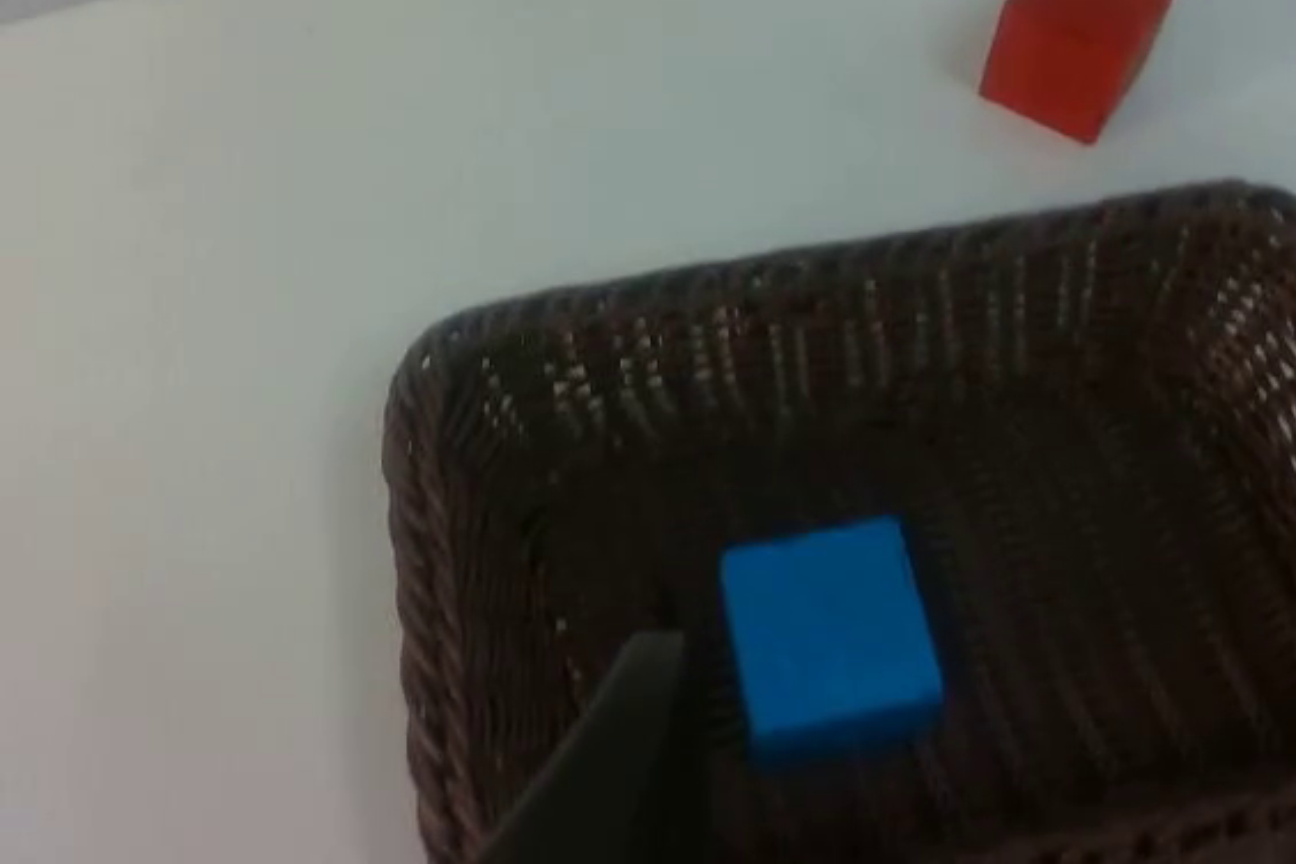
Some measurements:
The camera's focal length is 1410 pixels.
Turn this picture upside down. Is the red cube at (1085, 14) then on the left or right of the blue cube at (823, 610)?
=> Left
If I poke the left side of the red cube at (1085, 14), as seen in the image, does it move closer to the blue cube at (823, 610)?
=> No
Is the basket at (1152, 426) closer to the image's left edge than to its right edge?
=> No
